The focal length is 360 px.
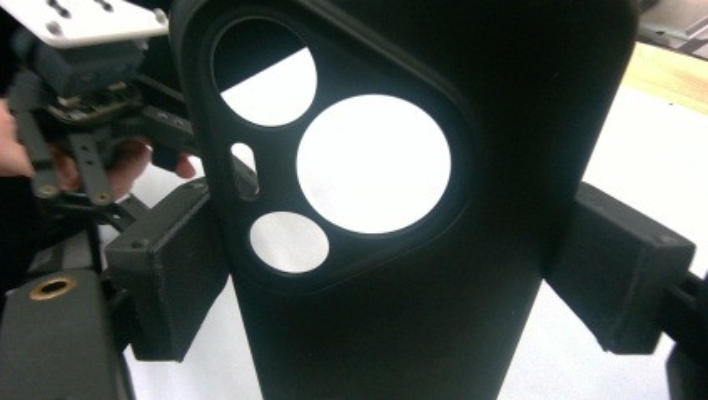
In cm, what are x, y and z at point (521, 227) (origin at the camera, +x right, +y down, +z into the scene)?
(3.7, 0.6, 7.9)

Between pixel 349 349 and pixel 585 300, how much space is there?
5.6cm

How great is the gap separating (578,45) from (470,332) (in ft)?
0.222

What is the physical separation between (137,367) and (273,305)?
0.259m

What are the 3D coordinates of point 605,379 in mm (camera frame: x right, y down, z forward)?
(141, 101, 202)

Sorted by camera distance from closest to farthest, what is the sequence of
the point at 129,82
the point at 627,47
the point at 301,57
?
the point at 627,47 < the point at 129,82 < the point at 301,57

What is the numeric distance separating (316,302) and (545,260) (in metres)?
0.055

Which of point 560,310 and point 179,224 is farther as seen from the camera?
point 560,310

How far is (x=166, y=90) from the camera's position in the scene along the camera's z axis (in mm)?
237

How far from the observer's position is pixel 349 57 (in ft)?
0.219

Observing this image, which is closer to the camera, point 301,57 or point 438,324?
point 438,324

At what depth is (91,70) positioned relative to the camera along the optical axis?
192 millimetres

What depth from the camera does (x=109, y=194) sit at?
0.194 meters

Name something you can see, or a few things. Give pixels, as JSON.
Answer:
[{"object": "case", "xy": [401, 125]}]

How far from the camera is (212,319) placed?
28.7cm

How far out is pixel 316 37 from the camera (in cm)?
6.6

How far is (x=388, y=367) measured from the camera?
9.7cm

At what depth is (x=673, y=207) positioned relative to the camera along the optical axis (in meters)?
0.253
